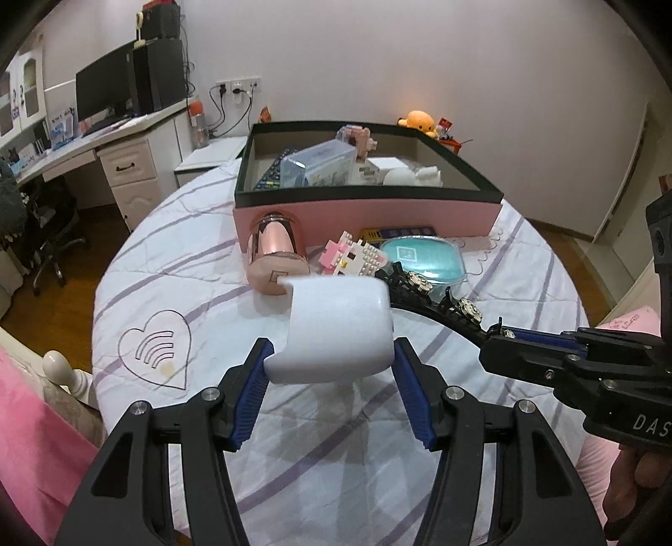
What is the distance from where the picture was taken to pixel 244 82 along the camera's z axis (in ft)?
3.34

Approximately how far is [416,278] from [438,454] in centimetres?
10.7

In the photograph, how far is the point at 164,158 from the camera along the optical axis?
34.78 inches

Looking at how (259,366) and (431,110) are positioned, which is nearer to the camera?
(259,366)

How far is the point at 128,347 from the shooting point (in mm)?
145

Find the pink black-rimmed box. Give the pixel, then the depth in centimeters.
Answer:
[365, 214], 22.2 centimeters

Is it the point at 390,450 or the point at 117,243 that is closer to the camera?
the point at 390,450

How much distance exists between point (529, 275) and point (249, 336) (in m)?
0.29

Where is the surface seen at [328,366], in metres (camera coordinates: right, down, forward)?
(-0.001, 0.036, 0.100)

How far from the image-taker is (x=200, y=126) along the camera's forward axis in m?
1.07

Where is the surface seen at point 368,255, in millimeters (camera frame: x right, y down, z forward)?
(23, -13, 153)

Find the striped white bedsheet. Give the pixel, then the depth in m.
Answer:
(168, 294), 0.182 m

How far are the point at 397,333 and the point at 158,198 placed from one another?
46.01 inches

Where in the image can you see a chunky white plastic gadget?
[337, 326]

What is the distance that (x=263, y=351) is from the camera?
10.7 cm

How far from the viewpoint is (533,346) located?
0.09 m

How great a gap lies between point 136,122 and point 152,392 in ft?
3.60

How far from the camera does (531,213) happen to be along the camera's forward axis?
1.65 metres

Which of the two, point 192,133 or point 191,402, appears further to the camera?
point 192,133

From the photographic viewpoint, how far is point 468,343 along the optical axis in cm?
17.2
